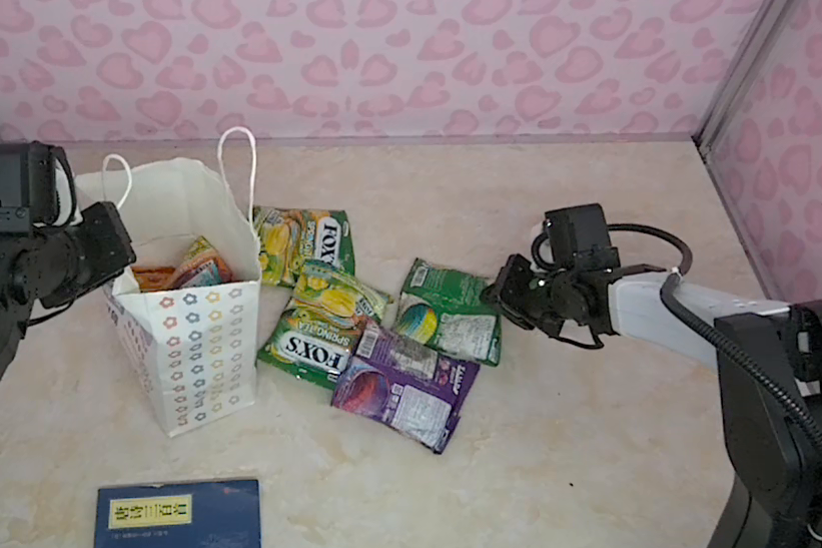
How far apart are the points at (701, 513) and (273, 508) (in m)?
0.491
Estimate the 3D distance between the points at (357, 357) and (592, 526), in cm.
32.6
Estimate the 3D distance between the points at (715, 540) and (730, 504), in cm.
4.9
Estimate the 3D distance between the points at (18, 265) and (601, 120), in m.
1.011
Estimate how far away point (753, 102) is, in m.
1.172
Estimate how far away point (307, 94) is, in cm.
119.9
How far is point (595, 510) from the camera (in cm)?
86.0
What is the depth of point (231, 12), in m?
1.080
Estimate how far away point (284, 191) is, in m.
1.172
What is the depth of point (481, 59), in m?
1.154
